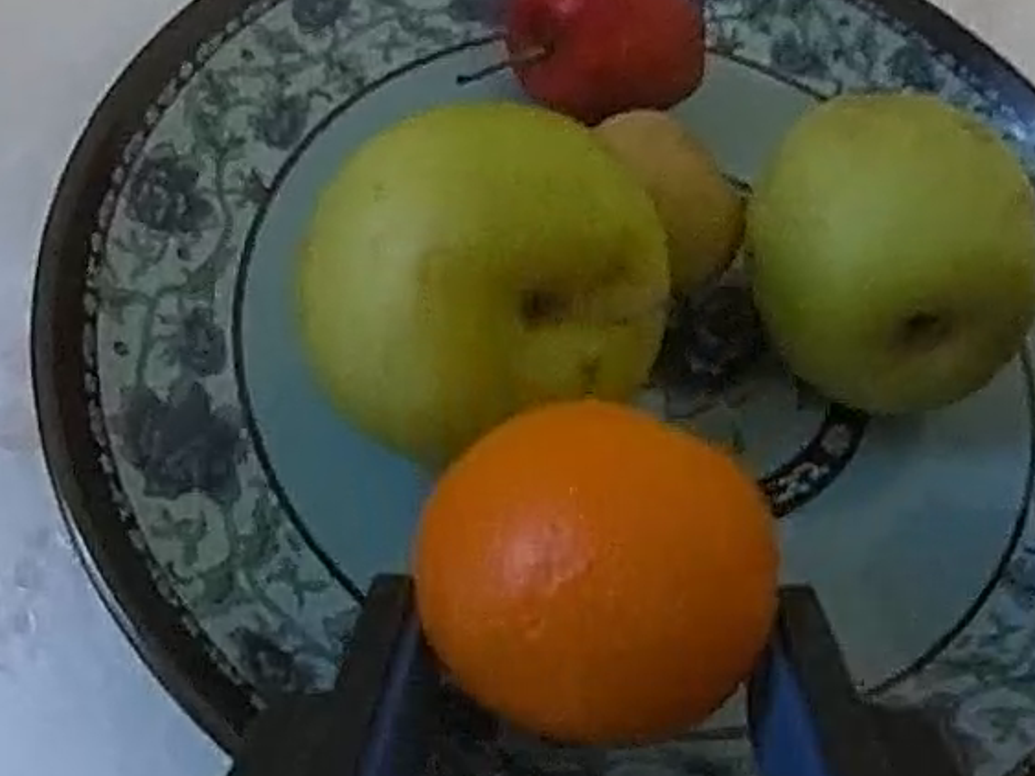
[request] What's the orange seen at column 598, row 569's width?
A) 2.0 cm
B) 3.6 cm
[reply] B
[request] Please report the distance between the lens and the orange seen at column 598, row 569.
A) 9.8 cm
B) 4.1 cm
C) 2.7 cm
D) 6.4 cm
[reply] A
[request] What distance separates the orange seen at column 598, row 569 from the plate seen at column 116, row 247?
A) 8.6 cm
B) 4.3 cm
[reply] A
